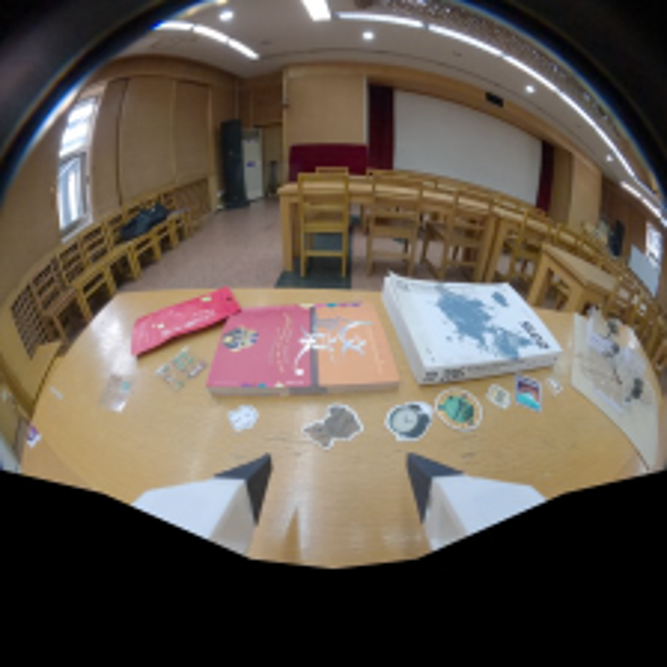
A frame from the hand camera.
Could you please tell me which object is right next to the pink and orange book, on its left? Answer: A shiny red packet is next to the book, on its left.
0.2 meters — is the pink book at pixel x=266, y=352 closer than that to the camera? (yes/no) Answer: No
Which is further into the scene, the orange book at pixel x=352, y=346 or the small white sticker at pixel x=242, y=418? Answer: orange book
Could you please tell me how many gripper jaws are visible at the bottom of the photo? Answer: There are two gripper jaws visible.
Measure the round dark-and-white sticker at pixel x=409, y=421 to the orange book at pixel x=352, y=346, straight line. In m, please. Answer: 0.12
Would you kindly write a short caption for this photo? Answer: A gripper faces a wooden table scattered with books and stickers in a room lined with wooden chairs.
